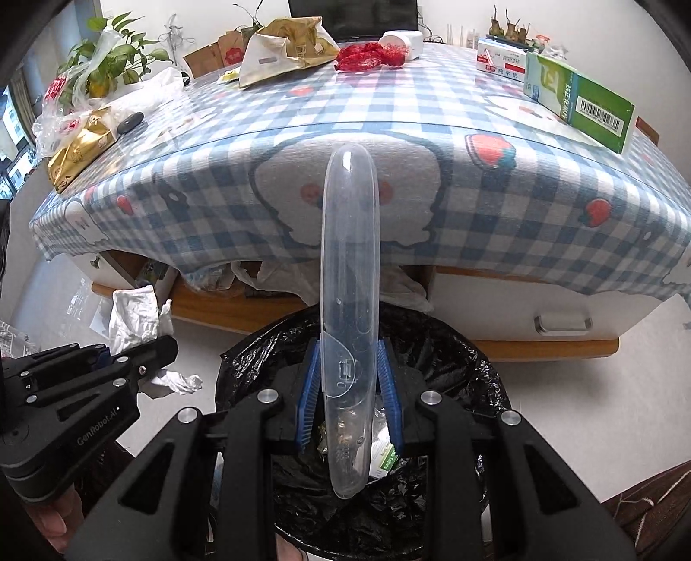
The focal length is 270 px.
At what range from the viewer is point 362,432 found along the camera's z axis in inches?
4.49

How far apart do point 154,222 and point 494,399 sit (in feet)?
1.153

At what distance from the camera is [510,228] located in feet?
0.428

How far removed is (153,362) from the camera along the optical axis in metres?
0.118

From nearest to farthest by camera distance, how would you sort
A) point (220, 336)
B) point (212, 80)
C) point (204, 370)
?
point (212, 80) < point (204, 370) < point (220, 336)

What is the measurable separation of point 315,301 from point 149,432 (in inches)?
23.70

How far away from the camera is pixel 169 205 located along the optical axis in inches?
6.27

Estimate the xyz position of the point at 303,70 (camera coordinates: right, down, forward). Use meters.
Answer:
(-0.058, -0.251, 0.241)

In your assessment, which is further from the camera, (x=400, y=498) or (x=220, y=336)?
(x=220, y=336)

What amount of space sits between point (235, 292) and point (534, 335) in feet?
1.570

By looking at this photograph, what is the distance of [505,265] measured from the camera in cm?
16.2

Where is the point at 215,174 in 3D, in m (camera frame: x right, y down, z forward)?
(-0.082, -0.063, 0.135)

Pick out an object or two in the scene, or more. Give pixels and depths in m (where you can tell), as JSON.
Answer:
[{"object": "long clear plastic case", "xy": [350, 242]}, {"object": "gold bag", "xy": [82, 151]}, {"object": "blue checked cloth", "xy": [475, 225], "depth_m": 0.135}, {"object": "green box", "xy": [579, 104]}]

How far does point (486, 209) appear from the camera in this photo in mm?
125

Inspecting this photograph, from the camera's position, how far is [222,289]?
43.1cm

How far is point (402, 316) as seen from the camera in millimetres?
281

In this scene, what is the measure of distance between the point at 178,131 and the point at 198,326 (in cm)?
54.2

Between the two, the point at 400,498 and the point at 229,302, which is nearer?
the point at 400,498
